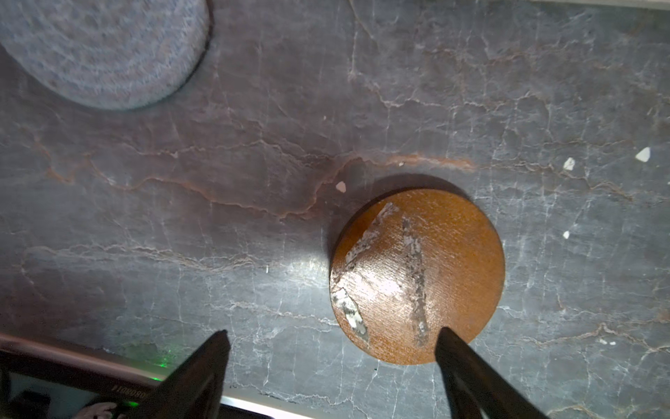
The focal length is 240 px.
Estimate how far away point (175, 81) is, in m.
0.126
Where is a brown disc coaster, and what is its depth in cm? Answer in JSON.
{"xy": [417, 266], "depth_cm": 14.6}
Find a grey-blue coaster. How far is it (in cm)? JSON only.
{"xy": [112, 53], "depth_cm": 12.3}
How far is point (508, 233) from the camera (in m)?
0.155
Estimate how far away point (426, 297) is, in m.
0.150
